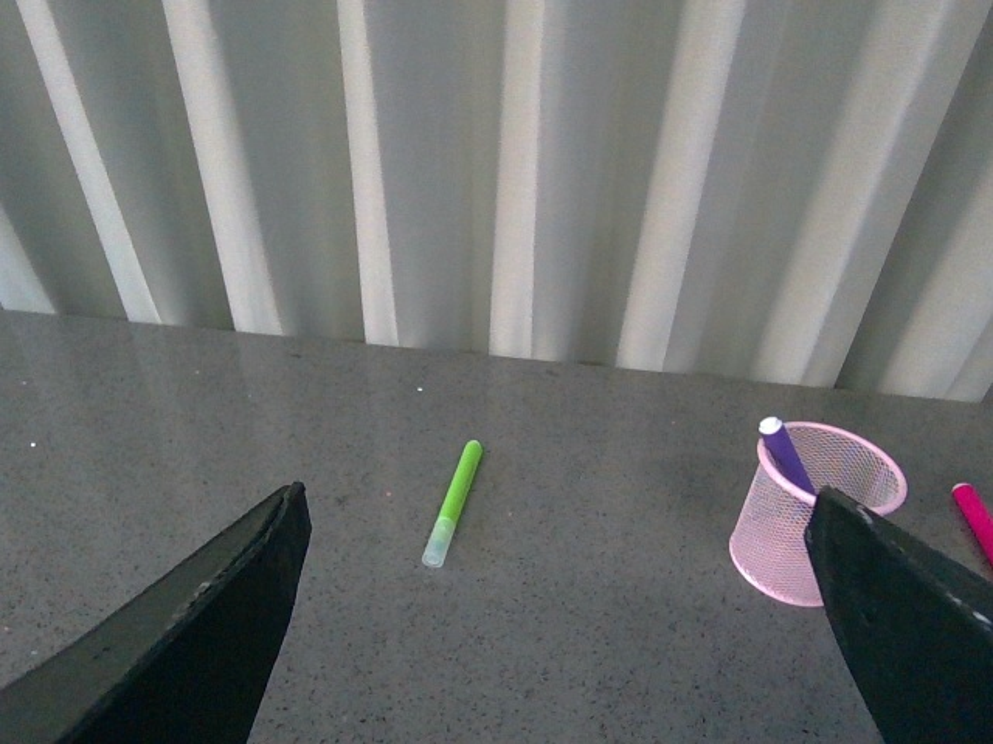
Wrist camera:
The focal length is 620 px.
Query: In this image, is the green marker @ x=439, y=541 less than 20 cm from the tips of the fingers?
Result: Nope.
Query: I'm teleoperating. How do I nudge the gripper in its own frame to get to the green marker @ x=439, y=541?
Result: 4.9 cm left, 25.5 cm down, 25.3 cm forward.
